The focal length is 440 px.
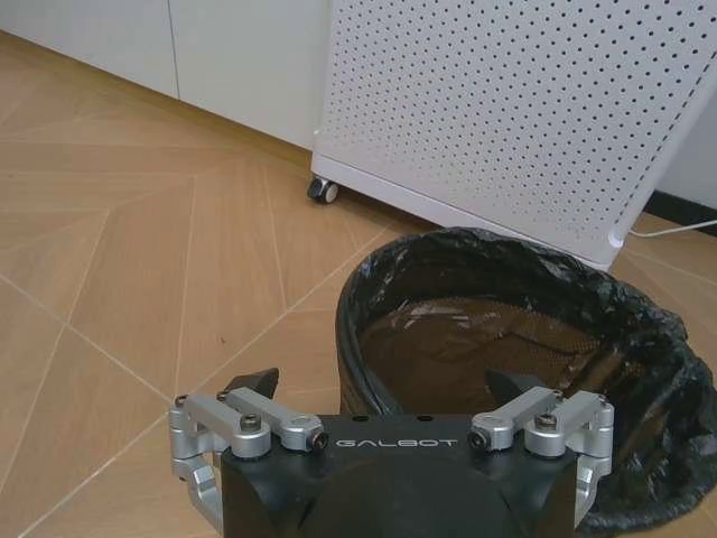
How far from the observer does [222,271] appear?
27.31 inches

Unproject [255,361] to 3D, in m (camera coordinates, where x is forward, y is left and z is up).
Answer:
(0.566, 0.132, -0.112)

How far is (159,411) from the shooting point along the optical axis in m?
0.49

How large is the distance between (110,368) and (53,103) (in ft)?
3.03

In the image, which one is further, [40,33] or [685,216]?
[40,33]

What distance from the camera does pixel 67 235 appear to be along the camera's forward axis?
2.332 feet

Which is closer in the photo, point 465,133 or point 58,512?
point 58,512

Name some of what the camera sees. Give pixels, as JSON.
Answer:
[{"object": "bin", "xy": [527, 359]}]

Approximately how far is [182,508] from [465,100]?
2.065 ft

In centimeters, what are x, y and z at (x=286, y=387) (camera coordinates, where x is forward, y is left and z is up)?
(54.2, 9.0, -13.9)

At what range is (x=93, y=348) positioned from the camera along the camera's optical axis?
54.7 cm

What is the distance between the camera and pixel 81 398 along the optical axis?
1.614ft

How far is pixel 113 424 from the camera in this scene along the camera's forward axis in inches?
18.65

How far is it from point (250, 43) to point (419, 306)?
71.4 cm

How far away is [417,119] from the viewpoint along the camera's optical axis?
0.71 m

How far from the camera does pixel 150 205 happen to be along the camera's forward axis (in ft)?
2.66

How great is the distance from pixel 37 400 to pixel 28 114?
0.87 m

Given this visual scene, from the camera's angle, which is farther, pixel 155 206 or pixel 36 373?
pixel 155 206
